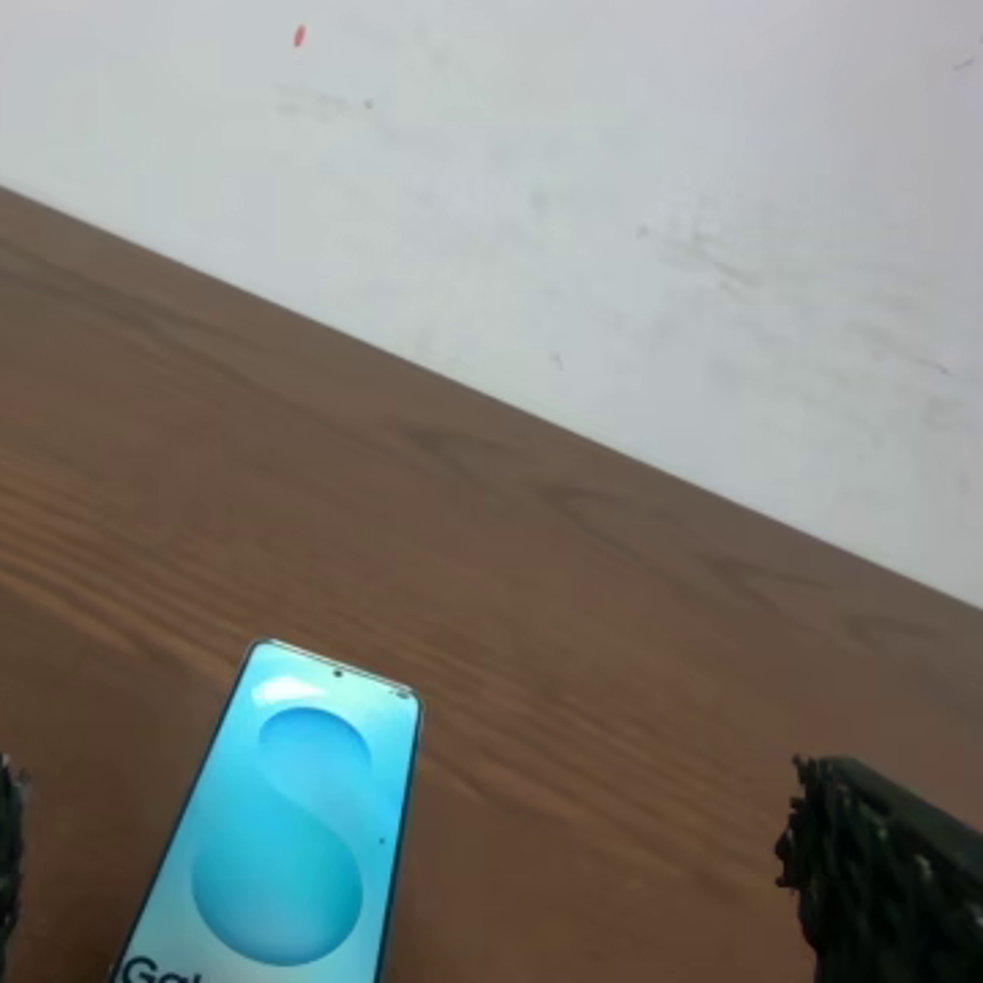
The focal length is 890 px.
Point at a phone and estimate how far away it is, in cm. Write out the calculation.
Position in the image: (266, 910)
Opposite edges: (185, 807), (394, 882)
Size in pixels = sqrt((394 - 185)^2 + (882 - 807)^2) = 222 px
Real size ≈ 6.7 cm
Distance from the camera = focal length * real size / size in pixels = 890 * 6.7 / 222 = 26.9 cm
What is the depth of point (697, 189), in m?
0.54
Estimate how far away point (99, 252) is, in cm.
58.8
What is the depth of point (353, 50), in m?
0.54
